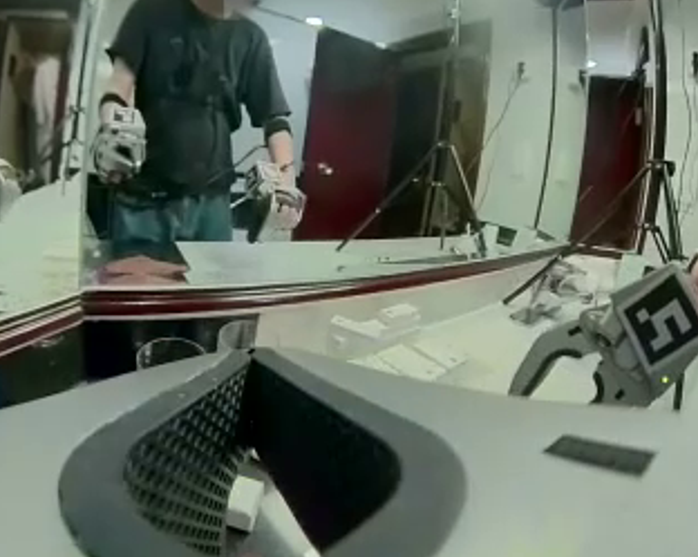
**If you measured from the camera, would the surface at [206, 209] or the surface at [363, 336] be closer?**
the surface at [363, 336]

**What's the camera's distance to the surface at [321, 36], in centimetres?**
162.1 centimetres

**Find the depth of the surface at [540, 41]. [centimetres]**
137.5 centimetres

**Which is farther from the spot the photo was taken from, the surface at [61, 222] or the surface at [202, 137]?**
the surface at [202, 137]

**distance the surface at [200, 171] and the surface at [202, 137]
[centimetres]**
10.4 centimetres

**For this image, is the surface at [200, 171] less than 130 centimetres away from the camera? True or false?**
true

